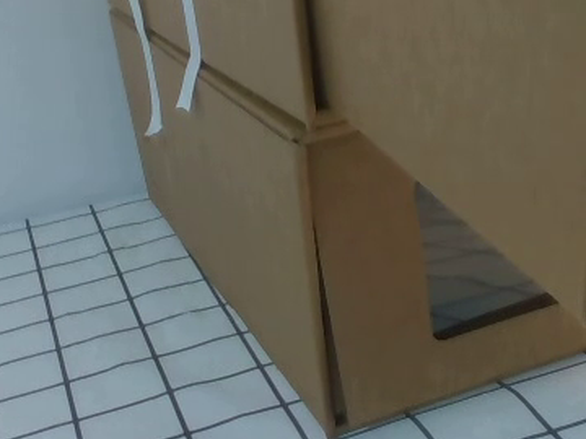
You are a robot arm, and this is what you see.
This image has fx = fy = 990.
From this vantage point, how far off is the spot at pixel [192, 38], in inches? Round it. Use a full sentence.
The spot at pixel [192, 38] lies at roughly 20 inches from the camera.

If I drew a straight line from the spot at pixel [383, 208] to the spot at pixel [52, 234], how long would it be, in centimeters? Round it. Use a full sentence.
The distance of the spot at pixel [383, 208] from the spot at pixel [52, 234] is about 42 centimeters.

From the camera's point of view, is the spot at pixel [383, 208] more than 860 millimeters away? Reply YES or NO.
NO

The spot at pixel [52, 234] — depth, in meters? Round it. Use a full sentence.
The estimated depth of the spot at pixel [52, 234] from the camera is 0.78 meters.

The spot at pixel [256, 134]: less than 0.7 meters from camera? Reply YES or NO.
YES

